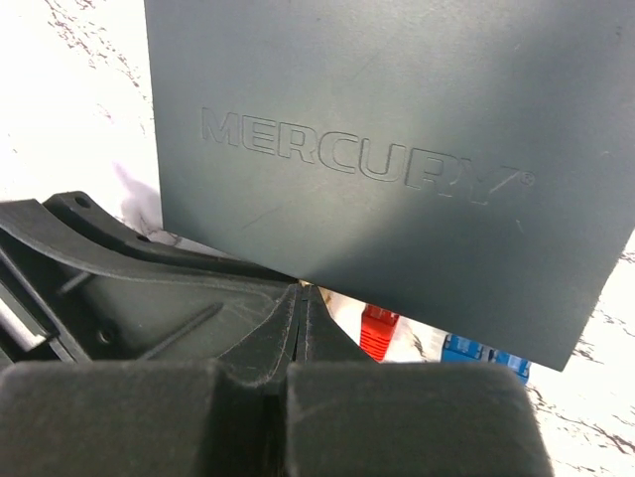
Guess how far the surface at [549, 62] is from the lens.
8.6 centimetres
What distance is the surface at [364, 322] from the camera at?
14.9 centimetres
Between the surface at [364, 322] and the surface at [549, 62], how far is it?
10.1 centimetres
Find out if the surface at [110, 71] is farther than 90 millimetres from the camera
Yes
